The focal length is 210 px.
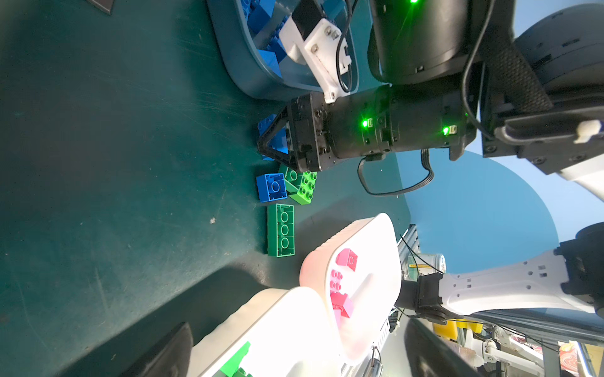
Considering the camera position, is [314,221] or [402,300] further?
[402,300]

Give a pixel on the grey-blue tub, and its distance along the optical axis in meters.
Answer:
(241, 71), 0.235 meters

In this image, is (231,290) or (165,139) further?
(231,290)

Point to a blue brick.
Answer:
[267, 124]

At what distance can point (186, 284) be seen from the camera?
0.676 ft

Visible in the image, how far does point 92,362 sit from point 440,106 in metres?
0.30

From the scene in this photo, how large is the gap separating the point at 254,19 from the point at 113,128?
20.9 cm

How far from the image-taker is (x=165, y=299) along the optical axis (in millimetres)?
192

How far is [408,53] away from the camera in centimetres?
12.2

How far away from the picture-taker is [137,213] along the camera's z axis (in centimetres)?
18.2

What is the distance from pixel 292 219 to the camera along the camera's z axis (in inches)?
11.36

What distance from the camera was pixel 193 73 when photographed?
225 mm

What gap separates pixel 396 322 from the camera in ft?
1.82

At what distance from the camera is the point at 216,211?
0.23m

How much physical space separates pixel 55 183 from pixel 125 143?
0.170 ft

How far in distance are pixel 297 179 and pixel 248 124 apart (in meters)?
0.10

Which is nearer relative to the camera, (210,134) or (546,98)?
(546,98)

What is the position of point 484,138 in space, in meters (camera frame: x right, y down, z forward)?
(0.124, -0.039, 0.141)

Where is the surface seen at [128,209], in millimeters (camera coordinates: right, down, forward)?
(-144, 7, 178)
